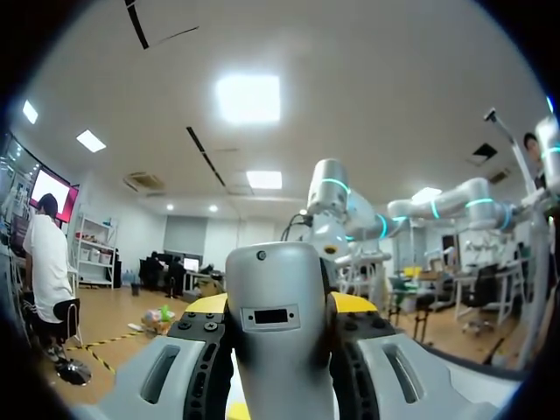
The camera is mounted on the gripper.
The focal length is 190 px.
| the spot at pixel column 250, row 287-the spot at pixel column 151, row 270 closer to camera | the spot at pixel column 250, row 287 |
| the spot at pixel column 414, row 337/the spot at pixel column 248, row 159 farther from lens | the spot at pixel column 248, row 159 |
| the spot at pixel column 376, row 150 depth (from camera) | 2.32 meters |
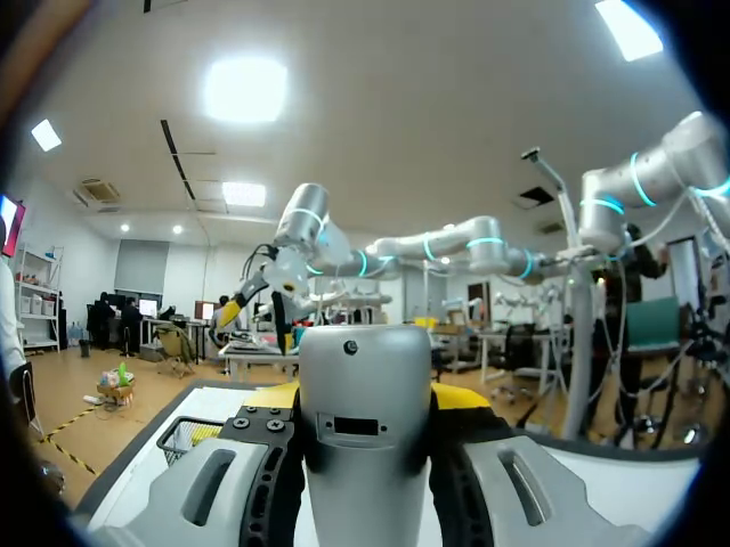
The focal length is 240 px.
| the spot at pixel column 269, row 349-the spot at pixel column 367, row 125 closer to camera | the spot at pixel column 269, row 349 |
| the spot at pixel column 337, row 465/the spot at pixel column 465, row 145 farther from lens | the spot at pixel column 465, row 145 |
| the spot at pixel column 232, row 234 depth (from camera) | 4.03 meters |
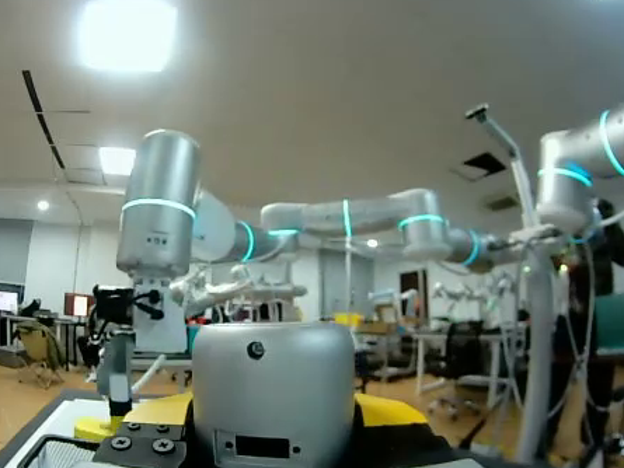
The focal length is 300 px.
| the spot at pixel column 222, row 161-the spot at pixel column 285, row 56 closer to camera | the spot at pixel column 285, row 56 |
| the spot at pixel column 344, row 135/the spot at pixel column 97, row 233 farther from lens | the spot at pixel column 97, row 233 |
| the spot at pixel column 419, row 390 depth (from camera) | 3.01 meters |
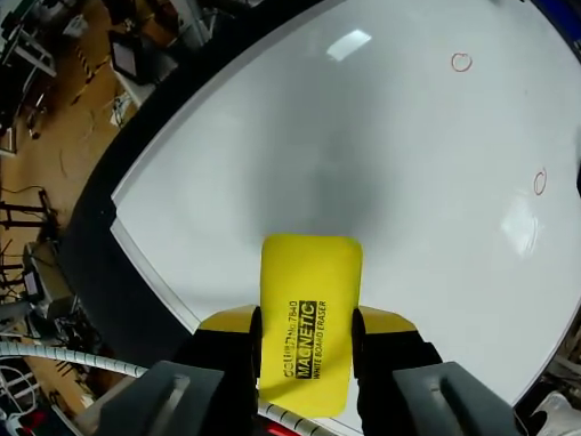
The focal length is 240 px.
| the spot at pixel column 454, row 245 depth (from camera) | 0.17 meters |
